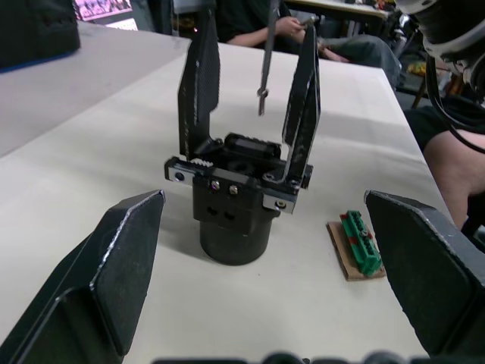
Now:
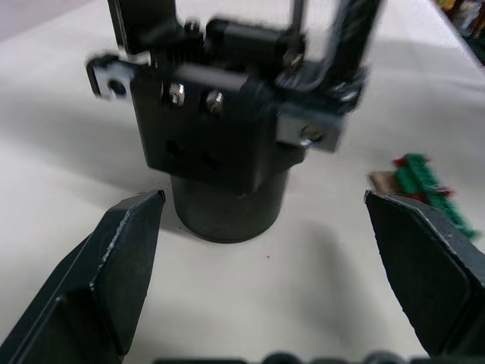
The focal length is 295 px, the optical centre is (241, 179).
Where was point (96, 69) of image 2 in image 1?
[169, 168]
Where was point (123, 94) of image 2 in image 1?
[182, 180]
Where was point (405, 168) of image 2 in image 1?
[346, 220]
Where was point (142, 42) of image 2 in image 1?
[195, 154]
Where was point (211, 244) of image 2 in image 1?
[223, 266]
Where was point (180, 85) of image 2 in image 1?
[217, 181]
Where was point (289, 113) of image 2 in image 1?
[269, 194]
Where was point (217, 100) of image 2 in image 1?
[235, 189]
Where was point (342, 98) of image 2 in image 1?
[294, 187]
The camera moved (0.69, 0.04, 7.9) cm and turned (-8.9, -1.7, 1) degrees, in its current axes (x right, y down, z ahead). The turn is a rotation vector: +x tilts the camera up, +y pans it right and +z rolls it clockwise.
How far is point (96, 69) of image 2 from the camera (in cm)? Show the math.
Same point in image 1: (169, 168)
Lens distortion: small
With the camera's turn undone = (169, 168) rotated by (8.9, 1.7, -1) degrees = (176, 123)
Disparity in x = 176 - 96 = 80 px
Pixels from centre = 176 - 241 = -65 px
Depth = (focal length × move right - pixels from centre × move ahead) / disparity = (295 × 0.69 - (-65) × 7.9) / 80 = (203.55 - (-513.5)) / 80 = 717.05 / 80 = 9.0 cm
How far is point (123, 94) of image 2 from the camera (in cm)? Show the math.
Same point in image 1: (182, 180)
Lens distortion: small
With the camera's turn undone = (182, 180) rotated by (8.9, 1.7, -1) degrees = (190, 135)
Disparity in x = 190 - 123 = 67 px
Pixels from centre = 190 - 241 = -51 px
Depth = (focal length × move right - pixels from centre × move ahead) / disparity = (295 × 0.69 - (-51) × 7.9) / 67 = (203.55 - (-402.9)) / 67 = 606.45 / 67 = 9.1 cm
